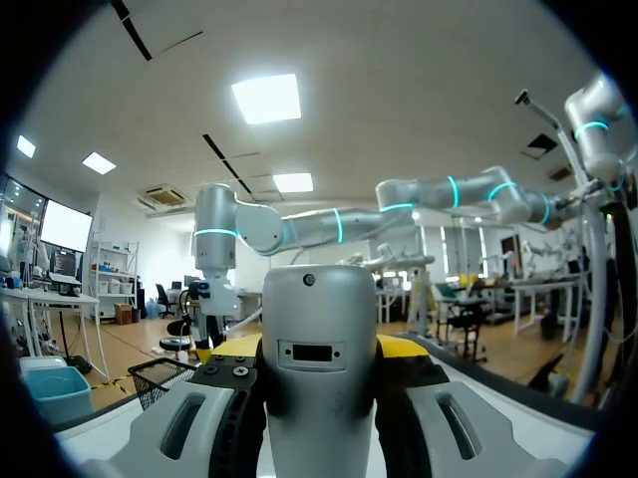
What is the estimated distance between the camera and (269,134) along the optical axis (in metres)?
2.167

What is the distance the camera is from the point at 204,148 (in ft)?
7.213

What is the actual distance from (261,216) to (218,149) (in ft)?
8.111

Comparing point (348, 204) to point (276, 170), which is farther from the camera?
point (348, 204)

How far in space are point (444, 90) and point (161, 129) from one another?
3044mm

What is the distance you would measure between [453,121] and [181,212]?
5.157 meters

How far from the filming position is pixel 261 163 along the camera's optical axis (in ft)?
9.072

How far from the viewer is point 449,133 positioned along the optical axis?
1.997 meters

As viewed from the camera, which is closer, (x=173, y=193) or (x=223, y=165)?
(x=223, y=165)

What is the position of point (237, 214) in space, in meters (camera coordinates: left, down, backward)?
(0.197, -0.073, -0.452)

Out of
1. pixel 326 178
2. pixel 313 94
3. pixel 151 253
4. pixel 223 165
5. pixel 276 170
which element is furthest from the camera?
pixel 151 253

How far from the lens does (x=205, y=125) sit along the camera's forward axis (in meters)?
1.797

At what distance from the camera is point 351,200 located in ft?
13.596

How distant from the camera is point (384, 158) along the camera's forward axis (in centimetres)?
273.1

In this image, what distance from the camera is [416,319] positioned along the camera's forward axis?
2044 millimetres

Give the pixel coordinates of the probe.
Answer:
(319, 340)

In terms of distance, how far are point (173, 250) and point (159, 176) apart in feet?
9.571

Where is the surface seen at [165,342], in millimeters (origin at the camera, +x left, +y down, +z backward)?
(1327, 805, -1268)
